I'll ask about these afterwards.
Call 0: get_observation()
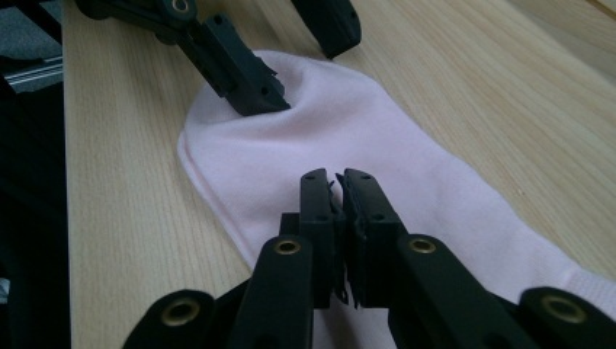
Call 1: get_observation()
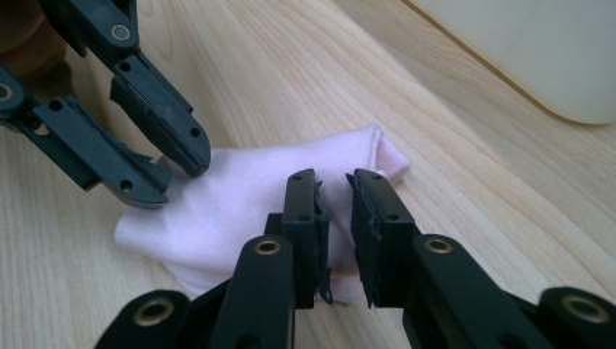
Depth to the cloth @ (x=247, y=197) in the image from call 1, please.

0.093 m

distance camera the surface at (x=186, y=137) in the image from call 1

0.101 m

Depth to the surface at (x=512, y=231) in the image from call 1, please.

0.127 m

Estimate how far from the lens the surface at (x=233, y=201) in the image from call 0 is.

0.099 m

